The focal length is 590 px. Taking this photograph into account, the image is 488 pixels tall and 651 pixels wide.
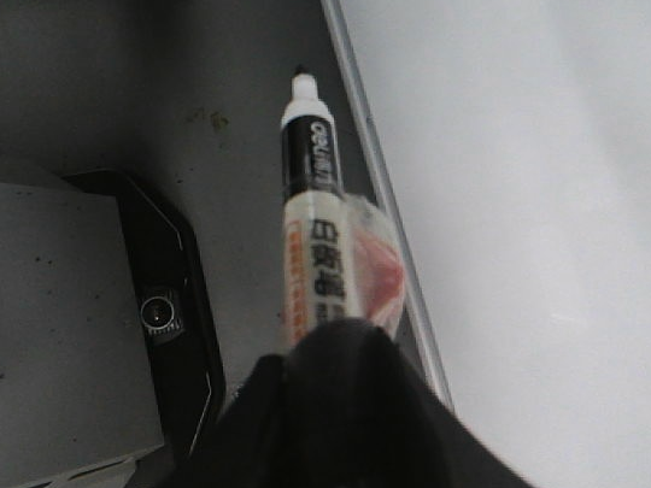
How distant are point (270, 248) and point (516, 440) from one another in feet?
2.320

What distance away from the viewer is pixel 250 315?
102.1 cm

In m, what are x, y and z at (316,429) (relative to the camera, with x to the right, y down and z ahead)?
(-0.001, 0.027, 0.086)

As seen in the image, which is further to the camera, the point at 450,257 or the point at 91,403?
the point at 91,403

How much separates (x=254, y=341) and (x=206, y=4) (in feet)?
2.029

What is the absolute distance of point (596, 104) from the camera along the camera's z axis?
1.031 ft

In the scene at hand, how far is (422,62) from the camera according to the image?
398 millimetres

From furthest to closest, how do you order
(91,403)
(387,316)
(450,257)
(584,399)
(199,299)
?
1. (199,299)
2. (91,403)
3. (450,257)
4. (584,399)
5. (387,316)

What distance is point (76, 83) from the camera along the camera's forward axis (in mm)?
1041

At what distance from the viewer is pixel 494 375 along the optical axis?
38.3cm

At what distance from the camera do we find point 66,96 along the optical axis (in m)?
1.036

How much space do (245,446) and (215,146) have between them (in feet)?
3.311

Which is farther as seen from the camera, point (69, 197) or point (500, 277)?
point (69, 197)

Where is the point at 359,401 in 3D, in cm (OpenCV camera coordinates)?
(0.5, 2.5, 9.3)

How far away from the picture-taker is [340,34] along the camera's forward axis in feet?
1.466

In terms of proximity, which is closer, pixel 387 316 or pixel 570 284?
pixel 387 316

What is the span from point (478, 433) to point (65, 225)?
0.535m

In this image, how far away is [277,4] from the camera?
1095mm

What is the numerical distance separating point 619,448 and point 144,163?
35.09 inches

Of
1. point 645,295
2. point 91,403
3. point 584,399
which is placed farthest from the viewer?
point 91,403

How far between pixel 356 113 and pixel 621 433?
27.4cm

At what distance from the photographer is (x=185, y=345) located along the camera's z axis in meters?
0.892

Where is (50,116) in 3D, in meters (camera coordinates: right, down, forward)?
(-0.474, -0.220, 1.028)
